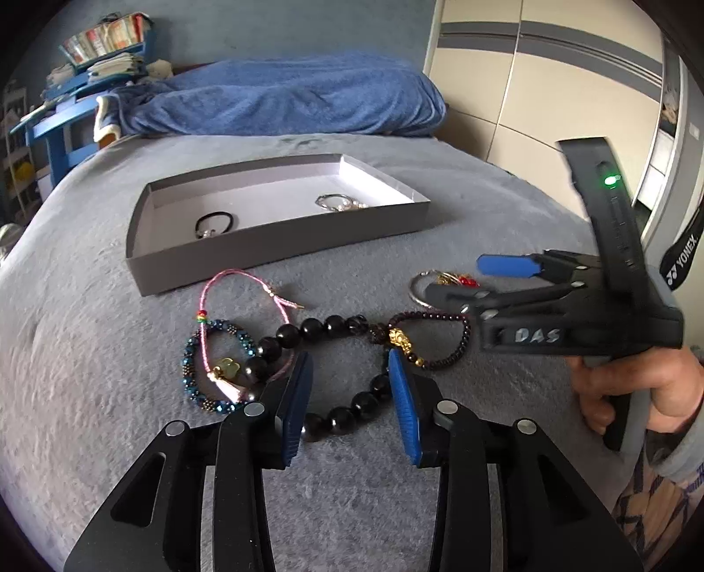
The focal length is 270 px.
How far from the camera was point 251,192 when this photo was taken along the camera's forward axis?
31.6 centimetres

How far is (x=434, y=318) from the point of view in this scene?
19.1 cm

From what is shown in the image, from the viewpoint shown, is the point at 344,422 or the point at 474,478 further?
the point at 344,422

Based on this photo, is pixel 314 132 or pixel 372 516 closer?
pixel 372 516

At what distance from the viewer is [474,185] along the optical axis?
519 mm

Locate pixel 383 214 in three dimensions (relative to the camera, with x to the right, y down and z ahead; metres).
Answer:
(0.029, -0.071, 0.246)

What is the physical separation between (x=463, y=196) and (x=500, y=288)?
26.4cm

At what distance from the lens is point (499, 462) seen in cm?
5.8

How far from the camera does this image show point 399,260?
0.243 m

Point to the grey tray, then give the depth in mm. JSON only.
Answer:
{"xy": [281, 240], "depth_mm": 203}

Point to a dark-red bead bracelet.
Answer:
(436, 339)

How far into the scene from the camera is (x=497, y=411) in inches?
5.26

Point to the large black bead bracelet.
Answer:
[317,335]

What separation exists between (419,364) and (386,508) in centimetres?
8.6

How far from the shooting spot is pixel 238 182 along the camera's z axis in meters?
0.321

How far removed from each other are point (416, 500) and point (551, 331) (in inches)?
3.91

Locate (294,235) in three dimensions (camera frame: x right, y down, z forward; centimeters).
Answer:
(-4.6, -4.4, 20.7)

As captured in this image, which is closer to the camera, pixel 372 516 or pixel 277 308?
pixel 372 516

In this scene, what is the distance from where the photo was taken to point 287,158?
343mm

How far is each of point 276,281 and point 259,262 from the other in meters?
0.024
